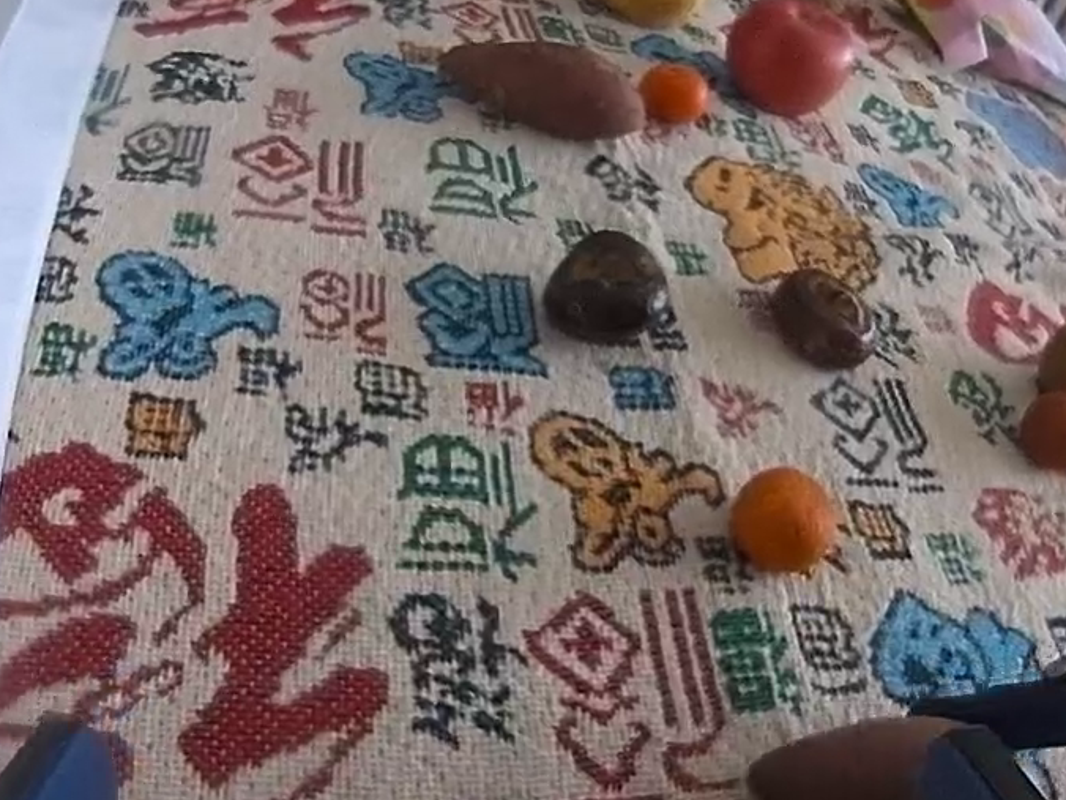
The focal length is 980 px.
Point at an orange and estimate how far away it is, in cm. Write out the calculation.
Location: (786, 516)
Edges: (786, 466), (786, 575)
Span in the image = 575 - 466 = 109 px
Physical span ≈ 3.2 cm
Distance from the camera = focal length * physical span / span in the image = 980 * 3.2 / 109 = 28.8 cm
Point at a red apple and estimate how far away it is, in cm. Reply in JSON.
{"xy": [790, 51], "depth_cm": 45.1}
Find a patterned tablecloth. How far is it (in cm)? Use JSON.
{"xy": [363, 354], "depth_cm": 30.4}
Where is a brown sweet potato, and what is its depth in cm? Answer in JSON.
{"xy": [838, 778], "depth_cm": 22.3}
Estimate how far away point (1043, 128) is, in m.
0.604
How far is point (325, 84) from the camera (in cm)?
40.1
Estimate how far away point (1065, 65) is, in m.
0.638
